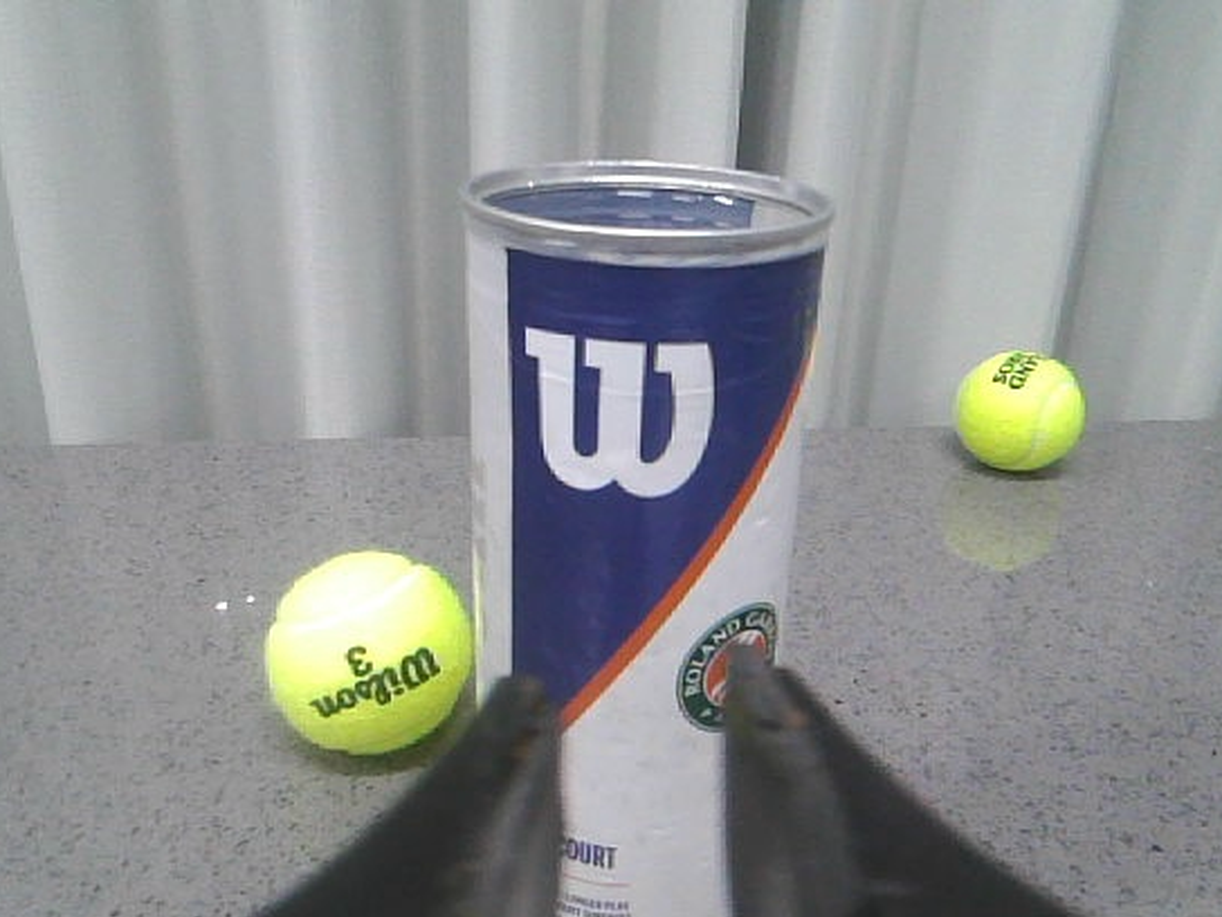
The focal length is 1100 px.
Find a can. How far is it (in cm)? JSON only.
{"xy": [643, 293], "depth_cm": 19.3}
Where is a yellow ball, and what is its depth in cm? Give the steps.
Location: (369, 639)
Edge pixels: (332, 748), (405, 559)
Span in the image = √((405 − 332)² + (748 − 559)²) = 203 px
True span ≈ 6.6 cm
Distance from the camera = focal length × true span ÷ span in the image = 1100 × 6.6 ÷ 203 = 35.8 cm
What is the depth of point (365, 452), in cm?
62.0
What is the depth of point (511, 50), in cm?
56.5
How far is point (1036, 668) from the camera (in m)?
0.450
